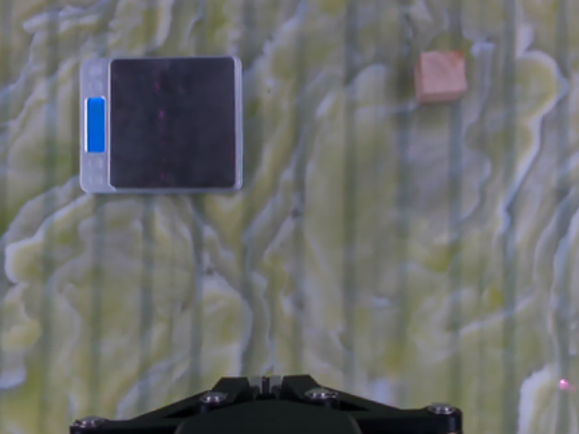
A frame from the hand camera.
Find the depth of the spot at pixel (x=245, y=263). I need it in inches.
The distance from the camera to the spot at pixel (x=245, y=263) is 19 in.
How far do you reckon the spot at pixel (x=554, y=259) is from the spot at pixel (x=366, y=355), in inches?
The straight-line distance between the spot at pixel (x=554, y=259) and the spot at pixel (x=366, y=355) is 6 in.
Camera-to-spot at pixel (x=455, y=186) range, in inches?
In this image, the depth of the spot at pixel (x=455, y=186) is roughly 19 in.
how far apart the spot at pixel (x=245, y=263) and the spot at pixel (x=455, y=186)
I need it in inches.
Measured point to point, the spot at pixel (x=245, y=263) and the spot at pixel (x=455, y=186) are 7 in apart.
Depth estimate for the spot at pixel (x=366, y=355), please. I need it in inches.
The camera sees the spot at pixel (x=366, y=355) at a depth of 19 in.
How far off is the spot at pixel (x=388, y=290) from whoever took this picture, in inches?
The depth of the spot at pixel (x=388, y=290) is 19 in.
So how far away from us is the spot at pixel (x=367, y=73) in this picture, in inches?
The scene depth at the spot at pixel (x=367, y=73) is 19 in.
